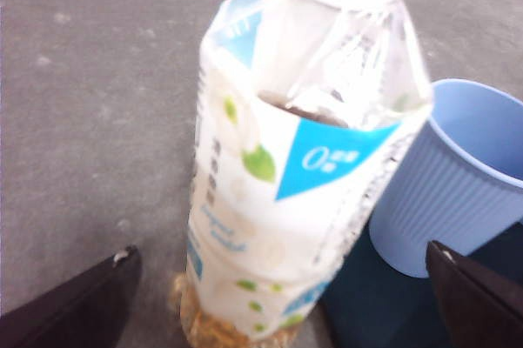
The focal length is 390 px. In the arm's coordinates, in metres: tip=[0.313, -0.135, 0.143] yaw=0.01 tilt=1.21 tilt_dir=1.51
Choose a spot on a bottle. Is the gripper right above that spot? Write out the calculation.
Bottle: pixel (287, 169)
Spot straight below the gripper: (288, 254)
Offset right in the picture ≈ -0.007 m
Offset up in the picture ≈ -0.001 m
Picture right, in the arm's axes = (cos(yaw), sin(yaw)) = (cos(0.01), sin(0.01)) = (1.000, 0.010)
Picture up, in the arm's axes = (-sin(yaw), cos(yaw)) = (-0.010, 1.000)
Move = offset right · picture right + offset up · picture up = -0.007 · (1.000, 0.010) + (-0.001) · (-0.010, 1.000) = (-0.007, -0.001) m
New position = tip + move = (0.313, -0.135) + (-0.007, -0.001) = (0.306, -0.136) m
Length of the move = √((-0.007)² + (-0.001)²) = 0.007 m
Lined up (within 0.02 m)? 0.007 < 0.02, so yes
